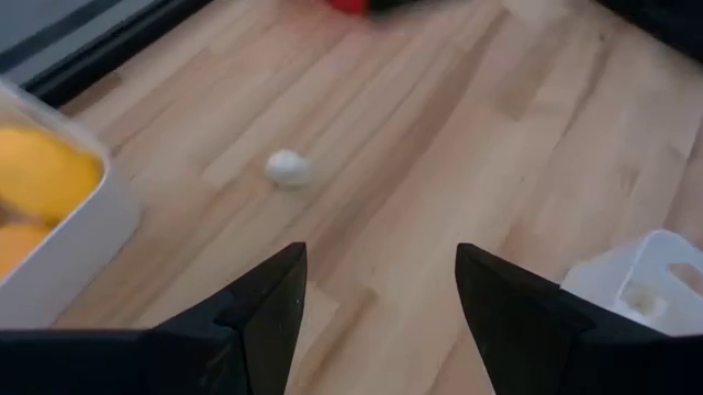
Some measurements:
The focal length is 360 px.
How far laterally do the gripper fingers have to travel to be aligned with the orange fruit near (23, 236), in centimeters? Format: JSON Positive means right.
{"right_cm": -20.7}
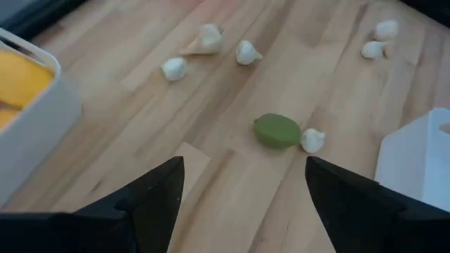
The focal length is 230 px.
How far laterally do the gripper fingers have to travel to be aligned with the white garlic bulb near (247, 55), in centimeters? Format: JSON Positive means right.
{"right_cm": 2.0}
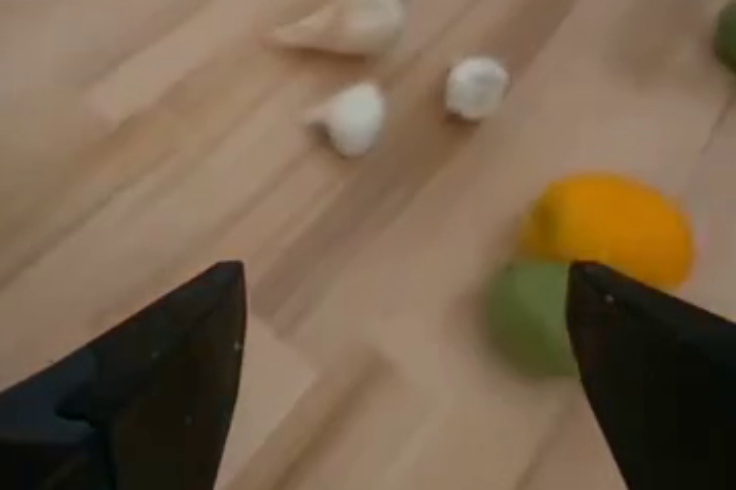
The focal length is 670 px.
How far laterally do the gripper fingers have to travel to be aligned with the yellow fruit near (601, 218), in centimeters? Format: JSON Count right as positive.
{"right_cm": 9.9}
